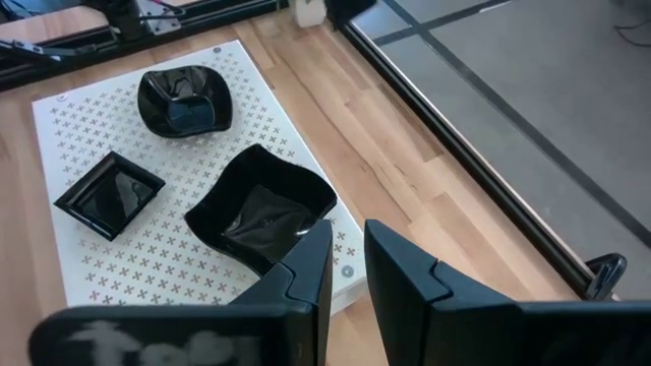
<question>Distance of the surface at (586, 188) from the lens?
A. 3.249 metres B. 1.507 metres</question>
<answer>B. 1.507 metres</answer>
<question>Estimate the distance between the camera and the surface at (592, 82).
A. 3.858 metres B. 16.474 metres C. 7.973 metres D. 1.867 metres</question>
<answer>D. 1.867 metres</answer>
<question>How far does the camera sit from the surface at (91, 211)?
A. 0.119 metres B. 0.411 metres C. 0.272 metres D. 0.180 metres</question>
<answer>C. 0.272 metres</answer>
<question>Please tell me the depth of the surface at (60, 24) as seen from the camera.
A. 0.299 metres B. 0.633 metres</question>
<answer>B. 0.633 metres</answer>
<question>Which one is more distant from the lens: the surface at (617, 51) or the surface at (193, 219)?
A. the surface at (617, 51) B. the surface at (193, 219)</question>
<answer>A. the surface at (617, 51)</answer>
